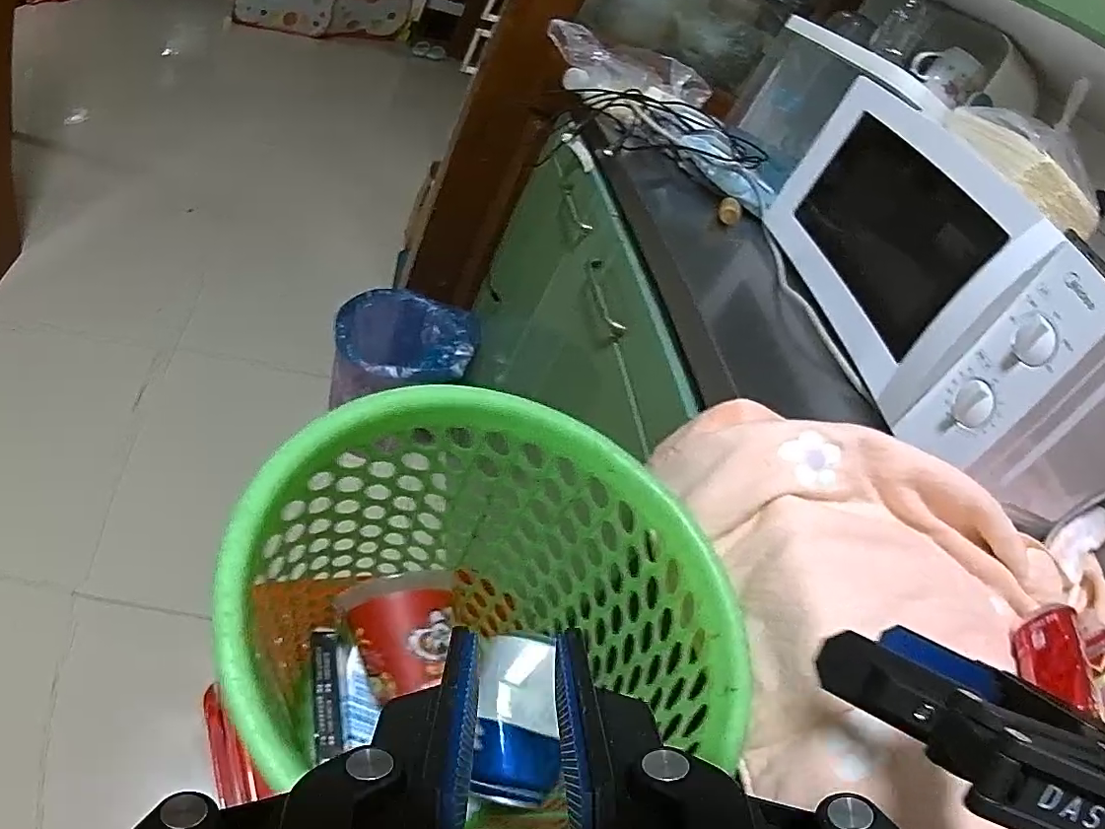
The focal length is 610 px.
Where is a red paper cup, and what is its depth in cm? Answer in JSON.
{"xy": [403, 635], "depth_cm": 37.7}
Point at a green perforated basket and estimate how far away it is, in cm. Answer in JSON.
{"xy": [414, 408], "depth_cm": 31.9}
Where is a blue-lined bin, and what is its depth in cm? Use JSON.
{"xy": [403, 341], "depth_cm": 114.7}
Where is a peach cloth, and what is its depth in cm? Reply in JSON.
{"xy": [857, 546], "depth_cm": 33.7}
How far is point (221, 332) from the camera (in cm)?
121.9
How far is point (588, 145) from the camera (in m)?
0.696
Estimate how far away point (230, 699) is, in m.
0.199
